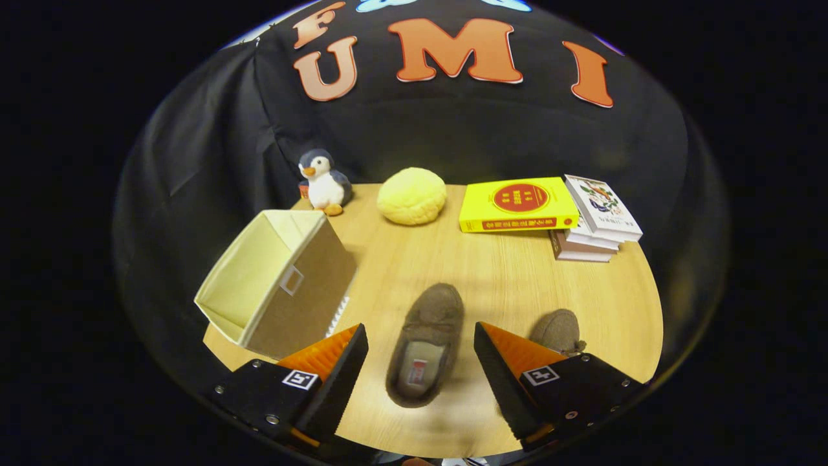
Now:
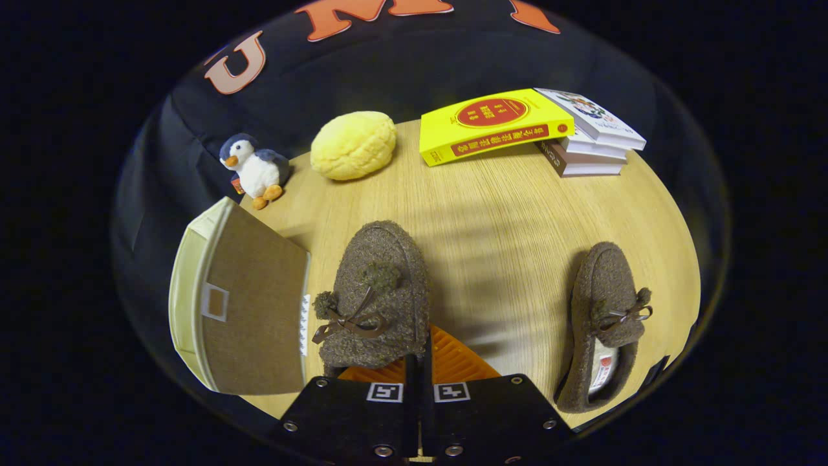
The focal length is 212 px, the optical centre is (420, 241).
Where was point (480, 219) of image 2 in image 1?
[486, 278]
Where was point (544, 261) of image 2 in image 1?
[521, 315]
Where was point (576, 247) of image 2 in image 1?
[547, 310]
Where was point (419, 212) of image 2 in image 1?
[446, 265]
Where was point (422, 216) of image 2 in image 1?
[447, 269]
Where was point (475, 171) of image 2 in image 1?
[493, 243]
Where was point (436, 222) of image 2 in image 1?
[455, 273]
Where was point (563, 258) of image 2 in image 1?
[535, 316]
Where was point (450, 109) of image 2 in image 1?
[491, 186]
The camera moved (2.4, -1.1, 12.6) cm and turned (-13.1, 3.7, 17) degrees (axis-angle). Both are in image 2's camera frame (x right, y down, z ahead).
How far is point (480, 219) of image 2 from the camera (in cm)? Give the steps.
Same point in image 1: (486, 278)
Lens distortion: small
With the camera's turn undone = (486, 278) rotated by (13.1, -3.7, -17) degrees = (472, 211)
Shift in x = 472 − 480 = -8 px, too small to triangulate
Depth by eye ≈ 27.5 cm
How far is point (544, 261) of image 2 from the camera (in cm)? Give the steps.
Same point in image 1: (521, 315)
Lens distortion: too large to triangulate
Depth by eye ≈ 22.7 cm
